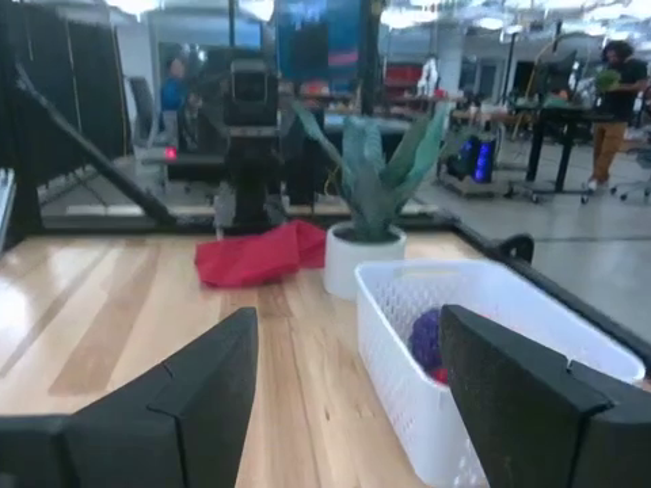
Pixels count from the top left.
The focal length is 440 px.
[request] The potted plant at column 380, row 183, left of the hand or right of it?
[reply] right
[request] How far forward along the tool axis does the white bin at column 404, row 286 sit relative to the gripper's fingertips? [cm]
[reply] approx. 29.4 cm
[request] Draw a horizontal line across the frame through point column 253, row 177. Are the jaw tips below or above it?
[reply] below
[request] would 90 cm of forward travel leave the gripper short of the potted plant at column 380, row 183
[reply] no
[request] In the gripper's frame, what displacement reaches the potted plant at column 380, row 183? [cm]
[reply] right by 6.8 cm, down by 5.0 cm, forward by 38.0 cm
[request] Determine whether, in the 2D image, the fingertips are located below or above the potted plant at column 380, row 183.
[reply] below
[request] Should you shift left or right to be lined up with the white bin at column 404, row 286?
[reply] right
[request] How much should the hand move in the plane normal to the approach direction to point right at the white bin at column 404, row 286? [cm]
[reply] right by 8.4 cm, down by 13.3 cm
